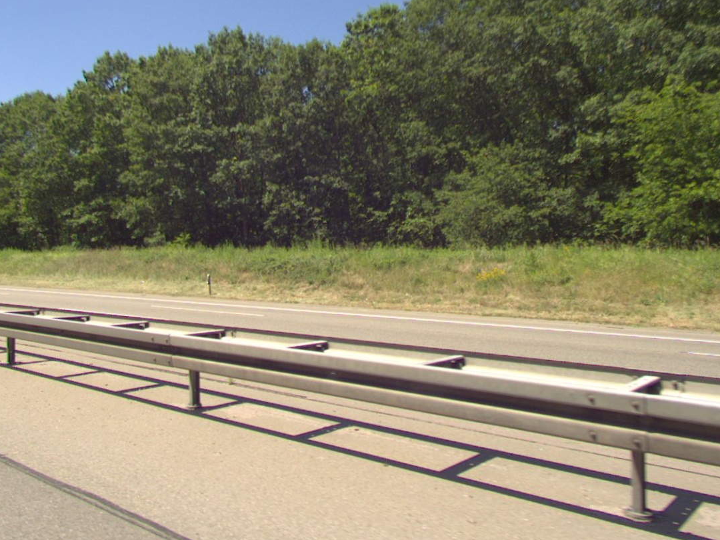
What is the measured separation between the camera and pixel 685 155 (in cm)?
3044

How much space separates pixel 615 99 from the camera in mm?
35830

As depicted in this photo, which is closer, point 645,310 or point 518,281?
point 645,310

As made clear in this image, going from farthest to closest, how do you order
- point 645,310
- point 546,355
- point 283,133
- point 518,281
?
point 283,133 > point 518,281 > point 645,310 > point 546,355

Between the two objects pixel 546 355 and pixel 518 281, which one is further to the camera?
pixel 518 281

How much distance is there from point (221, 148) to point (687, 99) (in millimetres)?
34182

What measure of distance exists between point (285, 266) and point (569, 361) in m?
24.9

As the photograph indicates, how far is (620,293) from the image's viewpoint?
24632 mm

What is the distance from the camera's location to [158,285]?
130 ft

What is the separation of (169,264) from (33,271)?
1596 centimetres

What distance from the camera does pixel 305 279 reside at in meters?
33.2

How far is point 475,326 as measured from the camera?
2056cm

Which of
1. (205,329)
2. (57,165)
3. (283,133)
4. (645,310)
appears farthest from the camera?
(57,165)

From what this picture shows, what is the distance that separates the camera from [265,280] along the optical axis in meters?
35.0

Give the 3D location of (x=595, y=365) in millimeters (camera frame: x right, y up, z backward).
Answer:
(3761, -1486, -11140)

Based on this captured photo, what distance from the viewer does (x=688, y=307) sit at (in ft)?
74.6

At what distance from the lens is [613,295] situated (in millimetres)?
24481

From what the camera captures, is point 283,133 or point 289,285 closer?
point 289,285

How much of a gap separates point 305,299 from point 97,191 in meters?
46.8

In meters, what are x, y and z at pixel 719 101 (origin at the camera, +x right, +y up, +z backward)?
(14.74, 6.78, -28.50)

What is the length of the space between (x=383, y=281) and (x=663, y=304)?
12078 mm

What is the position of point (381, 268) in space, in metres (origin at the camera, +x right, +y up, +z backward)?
(0.96, 0.10, -32.23)

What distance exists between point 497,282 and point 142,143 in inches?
1576
